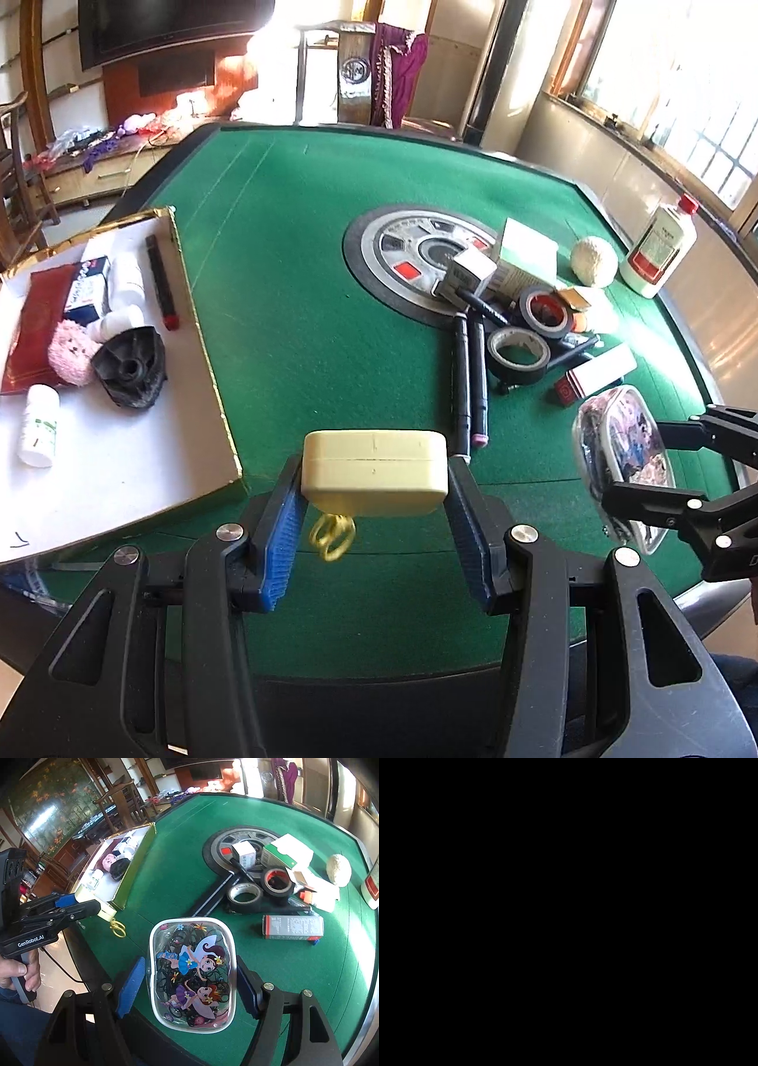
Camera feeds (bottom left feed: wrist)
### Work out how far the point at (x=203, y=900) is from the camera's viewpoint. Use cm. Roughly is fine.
24 cm

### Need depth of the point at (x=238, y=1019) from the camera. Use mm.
154 mm

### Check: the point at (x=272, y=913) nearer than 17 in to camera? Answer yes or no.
Yes

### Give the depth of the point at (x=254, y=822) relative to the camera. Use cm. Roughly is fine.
33 cm

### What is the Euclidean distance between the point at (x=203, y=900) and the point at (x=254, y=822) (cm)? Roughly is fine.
33 cm

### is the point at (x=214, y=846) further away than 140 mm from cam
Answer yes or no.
Yes

